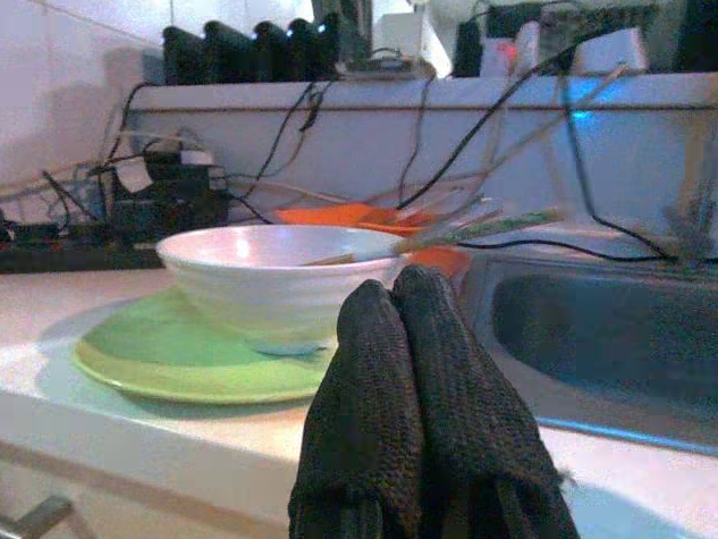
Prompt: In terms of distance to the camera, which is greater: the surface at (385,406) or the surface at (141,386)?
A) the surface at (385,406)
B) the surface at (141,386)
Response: B

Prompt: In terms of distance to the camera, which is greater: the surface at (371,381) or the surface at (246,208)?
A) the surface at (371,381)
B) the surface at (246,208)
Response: B

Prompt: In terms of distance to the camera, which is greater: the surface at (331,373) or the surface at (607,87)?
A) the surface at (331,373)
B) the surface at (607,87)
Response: B

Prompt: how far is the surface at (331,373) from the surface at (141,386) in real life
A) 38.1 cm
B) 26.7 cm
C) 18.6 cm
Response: C

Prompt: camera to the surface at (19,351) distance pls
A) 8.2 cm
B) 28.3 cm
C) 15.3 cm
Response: B

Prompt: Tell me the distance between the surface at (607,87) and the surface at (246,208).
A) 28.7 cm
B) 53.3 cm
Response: B

